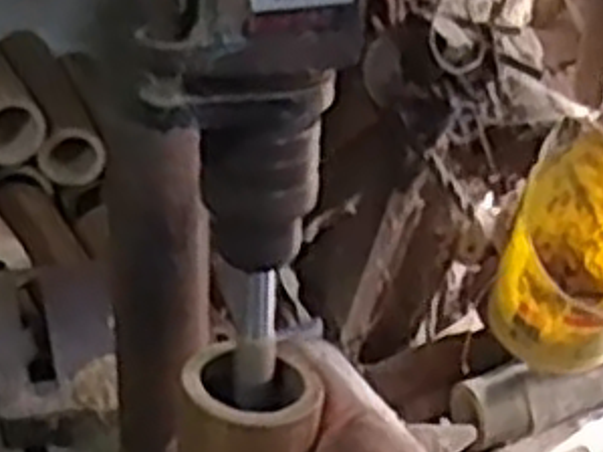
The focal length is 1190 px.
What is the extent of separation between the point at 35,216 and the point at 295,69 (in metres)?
0.576

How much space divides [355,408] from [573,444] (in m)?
0.518

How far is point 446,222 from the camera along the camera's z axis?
0.935 metres

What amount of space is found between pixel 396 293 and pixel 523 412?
0.511ft

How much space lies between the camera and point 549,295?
0.758 meters

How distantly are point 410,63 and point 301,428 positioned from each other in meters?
0.419

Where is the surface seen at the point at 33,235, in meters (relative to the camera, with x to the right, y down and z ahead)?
(-0.200, 0.007, 0.900)

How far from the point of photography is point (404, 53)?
80.1cm

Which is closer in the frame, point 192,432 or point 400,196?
point 192,432

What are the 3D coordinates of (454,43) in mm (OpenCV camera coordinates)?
(98, -117, 765)

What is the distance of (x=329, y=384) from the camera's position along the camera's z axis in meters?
0.456

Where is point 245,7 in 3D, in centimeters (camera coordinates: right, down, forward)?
(-1.7, -6.5, 35.7)

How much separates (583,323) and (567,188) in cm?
10.6

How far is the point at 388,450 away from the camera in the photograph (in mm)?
435

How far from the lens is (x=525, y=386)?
0.927 meters

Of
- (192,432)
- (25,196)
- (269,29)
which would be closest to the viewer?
(269,29)

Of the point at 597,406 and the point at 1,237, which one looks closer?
the point at 1,237

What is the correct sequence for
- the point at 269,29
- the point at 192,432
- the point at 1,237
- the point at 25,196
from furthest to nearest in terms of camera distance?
1. the point at 25,196
2. the point at 1,237
3. the point at 192,432
4. the point at 269,29

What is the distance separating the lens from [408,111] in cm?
76.3

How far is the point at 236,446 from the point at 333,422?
0.134ft

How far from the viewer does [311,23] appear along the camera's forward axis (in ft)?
1.215

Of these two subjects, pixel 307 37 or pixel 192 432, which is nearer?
pixel 307 37

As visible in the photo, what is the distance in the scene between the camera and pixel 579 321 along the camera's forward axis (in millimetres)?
756
